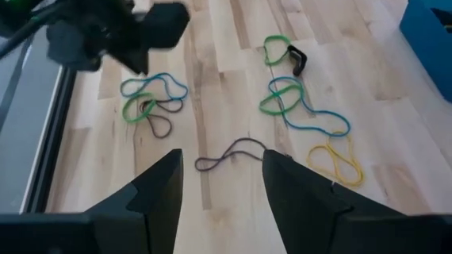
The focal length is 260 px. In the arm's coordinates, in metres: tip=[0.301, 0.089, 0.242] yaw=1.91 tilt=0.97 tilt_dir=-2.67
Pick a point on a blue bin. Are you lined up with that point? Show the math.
Blue bin: at (428, 13)
Where the gripper would land, going straight down: (250, 245)
Offset right in the picture ≈ 0.279 m
Offset up in the picture ≈ 0.271 m
Picture right, in the arm's axes = (cos(yaw), sin(yaw)) = (cos(1.91), sin(1.91)) = (-0.333, 0.943)
Picture up, in the arm's axes = (-sin(yaw), cos(yaw)) = (-0.943, -0.333)
Move = offset right × picture right + offset up × picture up = 0.279 × (-0.333, 0.943) + 0.271 × (-0.943, -0.333) = (-0.348, 0.173) m
New position = tip + move = (0.301, 0.089) + (-0.348, 0.173) = (-0.047, 0.262) m
Length of the move = √((-0.348)² + 0.173²) = 0.389 m
Lined up (within 0.02 m)? 0.389 ≥ 0.02, so no
